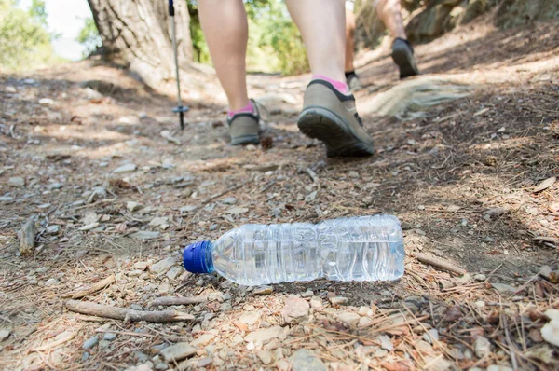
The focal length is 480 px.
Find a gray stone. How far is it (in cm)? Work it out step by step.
Position in the image: (178, 351)
Opposite edges: (160, 354), (196, 349)
Span in the image = sqrt((196 - 160)^2 + (354 - 349)^2) = 36 px
True span: about 3.6 cm
Depth = focal length * true span / span in the image = 480 * 3.6 / 36 = 48.0 cm
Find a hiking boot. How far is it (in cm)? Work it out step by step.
Position in the image: (334, 121)
Opposite edges: (306, 87), (361, 155)
Span in the image = sqrt((361 - 306)^2 + (155 - 87)^2) = 87 px
True span: about 14.3 cm
Depth = focal length * true span / span in the image = 480 * 14.3 / 87 = 78.9 cm
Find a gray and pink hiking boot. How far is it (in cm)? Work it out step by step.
Position in the image: (245, 127)
Opposite edges: (238, 144), (254, 102)
Span in the image = sqrt((254 - 238)^2 + (144 - 102)^2) = 45 px
True span: about 10.8 cm
Depth = focal length * true span / span in the image = 480 * 10.8 / 45 = 115.2 cm
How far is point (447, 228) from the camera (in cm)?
62.4
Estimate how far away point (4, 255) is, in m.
0.66
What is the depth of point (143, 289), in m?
0.58
